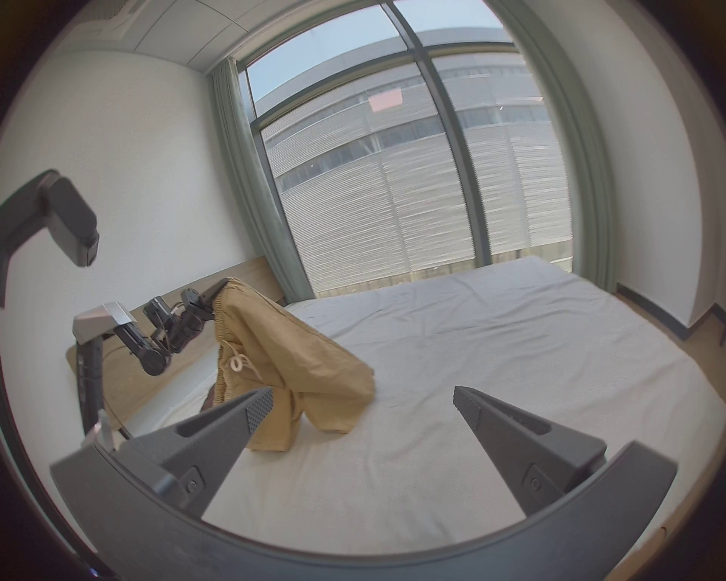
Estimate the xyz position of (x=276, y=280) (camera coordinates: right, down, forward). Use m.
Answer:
(-0.741, -0.092, 1.595)

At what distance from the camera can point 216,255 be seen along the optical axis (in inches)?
46.35

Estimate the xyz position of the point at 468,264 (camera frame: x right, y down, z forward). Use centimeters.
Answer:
(78.3, -20.0, 133.7)

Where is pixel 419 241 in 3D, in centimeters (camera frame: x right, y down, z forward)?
(41.3, -35.9, 137.6)

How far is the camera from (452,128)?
37.15 inches

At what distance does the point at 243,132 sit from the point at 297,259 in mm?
1159

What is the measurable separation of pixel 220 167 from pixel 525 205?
7.710 feet

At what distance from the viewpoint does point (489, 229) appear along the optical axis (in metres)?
1.143

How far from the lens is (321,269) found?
1637mm

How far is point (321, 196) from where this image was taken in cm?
143.1

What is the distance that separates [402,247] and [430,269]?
0.265 m

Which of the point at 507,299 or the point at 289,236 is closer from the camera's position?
the point at 507,299

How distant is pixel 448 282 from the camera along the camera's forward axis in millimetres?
1112

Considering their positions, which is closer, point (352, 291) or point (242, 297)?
point (242, 297)

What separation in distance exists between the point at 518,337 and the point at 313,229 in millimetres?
1515

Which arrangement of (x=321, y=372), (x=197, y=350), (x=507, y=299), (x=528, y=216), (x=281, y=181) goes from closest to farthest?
(x=321, y=372)
(x=507, y=299)
(x=197, y=350)
(x=528, y=216)
(x=281, y=181)

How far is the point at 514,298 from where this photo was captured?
714mm

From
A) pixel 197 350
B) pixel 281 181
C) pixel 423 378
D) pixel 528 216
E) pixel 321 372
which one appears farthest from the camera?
pixel 281 181

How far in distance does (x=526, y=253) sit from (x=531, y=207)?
323 mm

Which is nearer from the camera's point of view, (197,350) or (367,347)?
(367,347)

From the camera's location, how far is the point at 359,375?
19.26 inches

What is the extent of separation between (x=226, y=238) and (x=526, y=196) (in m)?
2.165

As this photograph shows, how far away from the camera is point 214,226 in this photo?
1.191 m
